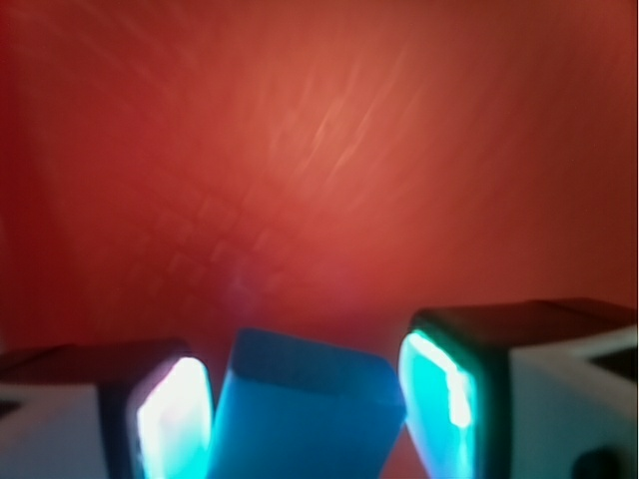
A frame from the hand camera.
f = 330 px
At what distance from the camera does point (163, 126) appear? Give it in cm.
9.5 centimetres
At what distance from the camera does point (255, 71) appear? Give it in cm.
9.5 centimetres
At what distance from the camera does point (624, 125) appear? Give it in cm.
10.5 centimetres
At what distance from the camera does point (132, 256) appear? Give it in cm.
9.8 centimetres
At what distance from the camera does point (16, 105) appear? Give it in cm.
9.1 centimetres
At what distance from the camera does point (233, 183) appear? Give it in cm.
9.8 centimetres
